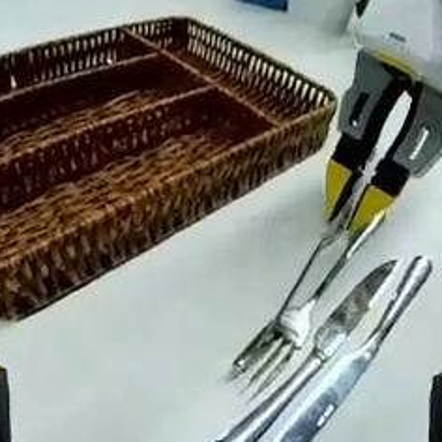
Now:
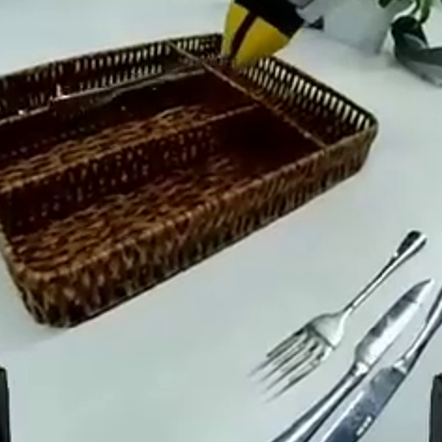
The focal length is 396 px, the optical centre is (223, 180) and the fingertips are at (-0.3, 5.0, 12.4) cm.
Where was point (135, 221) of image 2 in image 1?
[85, 210]
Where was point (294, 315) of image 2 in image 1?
[255, 302]
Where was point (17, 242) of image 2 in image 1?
out of view
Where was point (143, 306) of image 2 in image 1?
[92, 296]
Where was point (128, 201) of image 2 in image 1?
[78, 189]
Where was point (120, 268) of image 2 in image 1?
[63, 258]
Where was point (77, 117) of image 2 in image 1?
[29, 107]
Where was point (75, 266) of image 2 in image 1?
[15, 258]
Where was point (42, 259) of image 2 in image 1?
out of view
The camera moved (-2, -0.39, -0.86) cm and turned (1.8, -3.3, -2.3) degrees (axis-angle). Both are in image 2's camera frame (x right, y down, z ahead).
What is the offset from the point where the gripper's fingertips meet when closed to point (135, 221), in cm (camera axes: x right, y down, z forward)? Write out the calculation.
Match in image 1: (85, 210)
Lens distortion: too large to triangulate
Depth by eye ≈ 28.2 cm
Right of the camera ≈ -6.4 cm
Down from the camera ≈ 3.0 cm
From the fingertips = (right, down, depth) − fingertips = (-6.4, 3.0, 28.2) − (-0.3, 5.0, 12.4) = (-6.1, -2.0, 15.8) cm
Is that point where the fingertips would close? no
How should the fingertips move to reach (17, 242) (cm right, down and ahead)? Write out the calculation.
Match in image 1: out of view, so can't triangulate
Depth by eye ≈ 24.8 cm
Right of the camera ≈ -14.4 cm
Down from the camera ≈ 4.3 cm
From the fingertips = (right, down, depth) − fingertips = (-14.4, 4.3, 24.8) − (-0.3, 5.0, 12.4) = (-14.1, -0.7, 12.4) cm
Is that point where the fingertips would close? no
